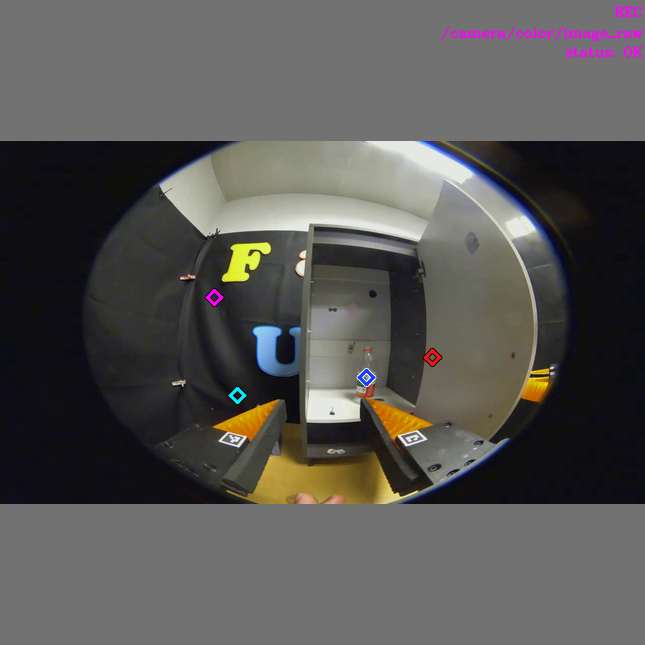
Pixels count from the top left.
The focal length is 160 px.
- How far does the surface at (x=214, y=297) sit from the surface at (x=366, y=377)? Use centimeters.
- ~95.9 centimeters
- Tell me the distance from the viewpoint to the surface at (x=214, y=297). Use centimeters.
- ~83.3 centimeters
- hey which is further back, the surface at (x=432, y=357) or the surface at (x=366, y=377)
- The surface at (x=366, y=377)
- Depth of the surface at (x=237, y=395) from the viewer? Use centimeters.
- ~80.2 centimeters
